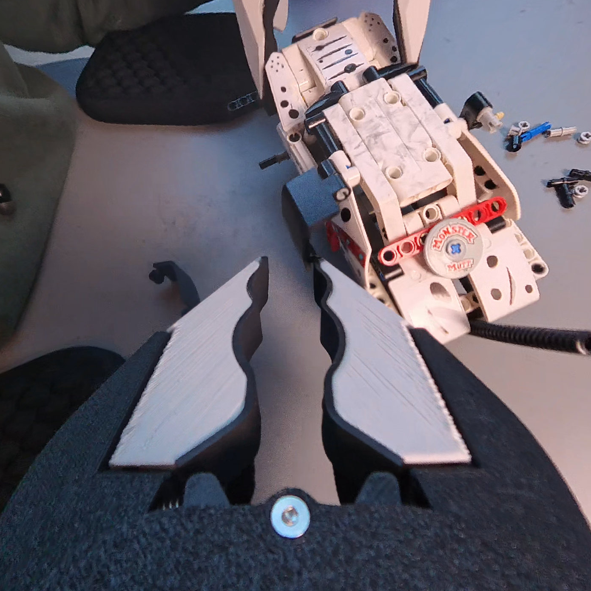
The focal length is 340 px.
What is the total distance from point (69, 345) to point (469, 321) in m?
0.249

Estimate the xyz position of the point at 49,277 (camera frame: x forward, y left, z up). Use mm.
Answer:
(263, 189, 14)

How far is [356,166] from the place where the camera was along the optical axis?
0.138 m

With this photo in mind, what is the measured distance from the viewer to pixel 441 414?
0.072 meters

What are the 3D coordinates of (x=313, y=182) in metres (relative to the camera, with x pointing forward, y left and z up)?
(0.140, -0.007, 0.046)

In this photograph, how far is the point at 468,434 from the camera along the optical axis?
6.8 cm

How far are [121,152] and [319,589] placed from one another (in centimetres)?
34.3

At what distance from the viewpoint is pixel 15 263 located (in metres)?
0.249

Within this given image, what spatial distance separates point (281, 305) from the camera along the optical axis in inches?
8.80

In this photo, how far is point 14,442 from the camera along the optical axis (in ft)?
0.641

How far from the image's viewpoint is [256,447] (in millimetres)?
77

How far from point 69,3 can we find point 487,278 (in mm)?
421

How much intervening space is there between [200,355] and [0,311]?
238 millimetres

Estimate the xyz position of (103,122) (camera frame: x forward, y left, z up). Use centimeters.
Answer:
(32.2, 18.0, 16.2)

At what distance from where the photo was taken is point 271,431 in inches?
7.68

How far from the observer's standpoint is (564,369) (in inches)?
7.21

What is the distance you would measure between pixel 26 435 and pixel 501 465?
23.8 centimetres

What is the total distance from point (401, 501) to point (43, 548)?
57 mm
